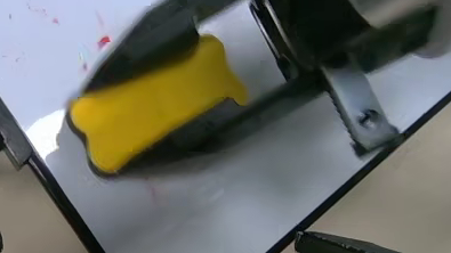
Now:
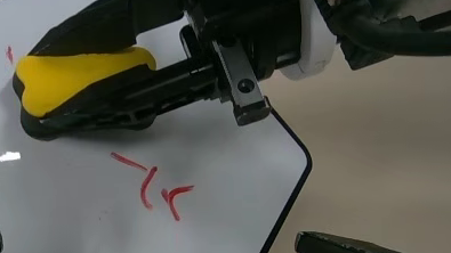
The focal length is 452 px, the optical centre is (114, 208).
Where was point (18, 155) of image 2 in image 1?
moved
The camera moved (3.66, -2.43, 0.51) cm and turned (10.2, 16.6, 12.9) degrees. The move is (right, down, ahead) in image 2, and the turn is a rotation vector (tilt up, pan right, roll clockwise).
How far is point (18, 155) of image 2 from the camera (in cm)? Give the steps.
Match in image 1: it moved, so can't triangulate
Depth: about 19.9 cm
